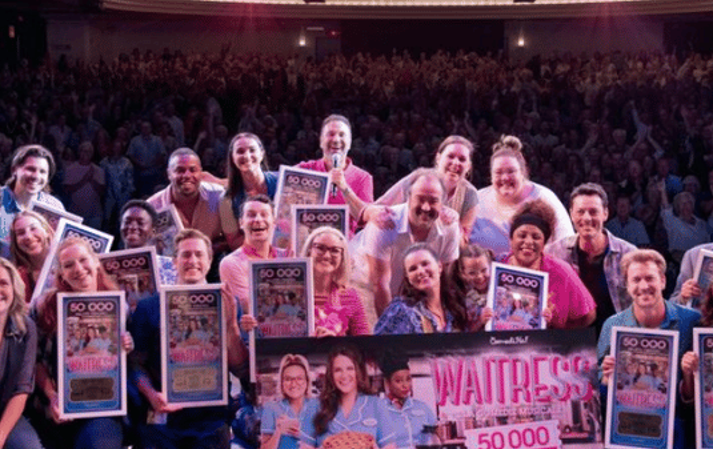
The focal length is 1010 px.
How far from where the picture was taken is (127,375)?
15.3 ft

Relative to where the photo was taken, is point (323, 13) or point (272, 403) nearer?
point (272, 403)

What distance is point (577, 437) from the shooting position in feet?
14.8

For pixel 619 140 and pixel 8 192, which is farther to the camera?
pixel 619 140

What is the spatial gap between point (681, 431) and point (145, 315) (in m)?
2.48

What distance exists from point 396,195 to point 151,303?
78.2 inches

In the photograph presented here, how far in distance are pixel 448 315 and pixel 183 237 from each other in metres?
1.31

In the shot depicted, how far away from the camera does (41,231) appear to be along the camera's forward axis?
16.0 ft

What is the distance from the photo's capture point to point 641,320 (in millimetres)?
4502

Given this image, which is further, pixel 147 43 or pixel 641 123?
pixel 147 43

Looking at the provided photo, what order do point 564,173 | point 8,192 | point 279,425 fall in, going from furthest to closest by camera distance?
1. point 564,173
2. point 8,192
3. point 279,425

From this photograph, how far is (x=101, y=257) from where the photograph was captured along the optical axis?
15.5 ft

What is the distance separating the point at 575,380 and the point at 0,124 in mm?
9255

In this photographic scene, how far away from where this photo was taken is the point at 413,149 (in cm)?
1191

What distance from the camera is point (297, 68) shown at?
22873 mm

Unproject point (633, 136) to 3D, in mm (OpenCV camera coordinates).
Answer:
(3683, -1171, 13398)

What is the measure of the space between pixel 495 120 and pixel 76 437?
30.6 feet

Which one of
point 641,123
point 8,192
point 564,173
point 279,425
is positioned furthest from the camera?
point 641,123

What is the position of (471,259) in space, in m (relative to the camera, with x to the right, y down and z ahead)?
(0.56, 0.17, 4.95)

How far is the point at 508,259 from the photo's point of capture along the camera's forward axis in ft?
16.8

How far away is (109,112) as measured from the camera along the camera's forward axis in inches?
512

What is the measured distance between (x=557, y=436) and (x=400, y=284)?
1.15 metres

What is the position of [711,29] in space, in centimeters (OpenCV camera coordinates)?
(803, -441, 2272)
